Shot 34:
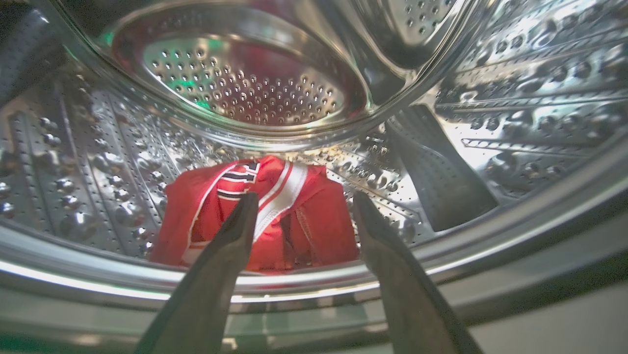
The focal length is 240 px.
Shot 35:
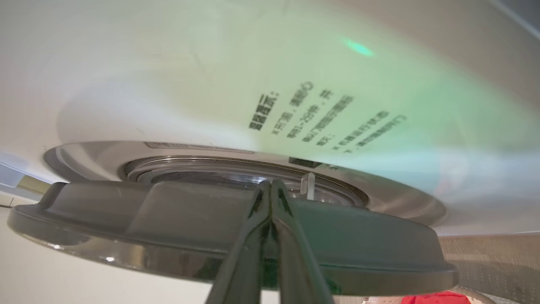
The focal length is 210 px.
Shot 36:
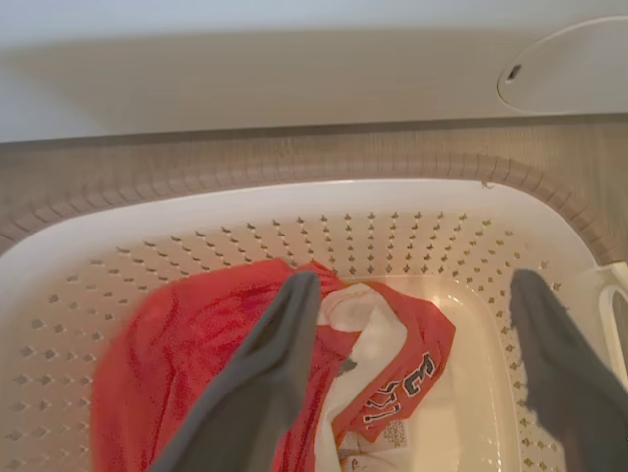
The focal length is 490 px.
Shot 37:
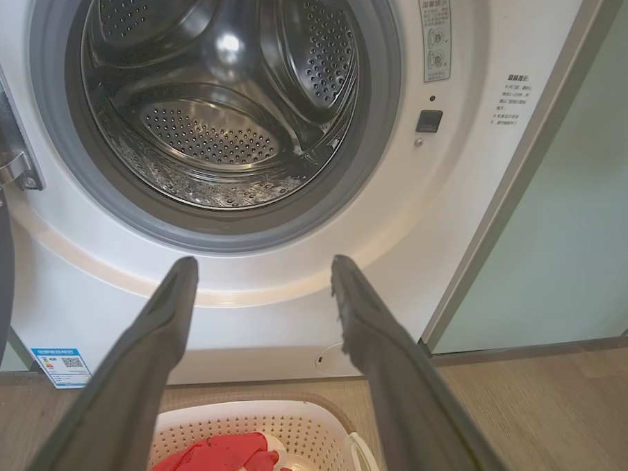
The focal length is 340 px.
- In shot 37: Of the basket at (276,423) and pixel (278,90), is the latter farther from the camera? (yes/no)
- Yes.
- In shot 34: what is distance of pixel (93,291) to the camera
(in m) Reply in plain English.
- Pixel (93,291) appears at a camera distance of 0.129 m.
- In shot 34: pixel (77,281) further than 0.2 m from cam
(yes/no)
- No.
